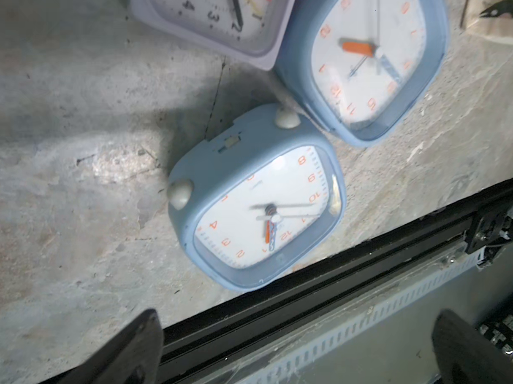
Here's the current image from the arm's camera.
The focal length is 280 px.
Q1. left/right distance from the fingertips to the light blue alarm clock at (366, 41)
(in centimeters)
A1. 3.9 cm to the right

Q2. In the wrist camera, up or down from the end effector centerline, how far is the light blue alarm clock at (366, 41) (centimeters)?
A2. 7.1 cm up

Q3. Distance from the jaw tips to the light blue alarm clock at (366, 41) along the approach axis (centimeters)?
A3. ~10.8 cm

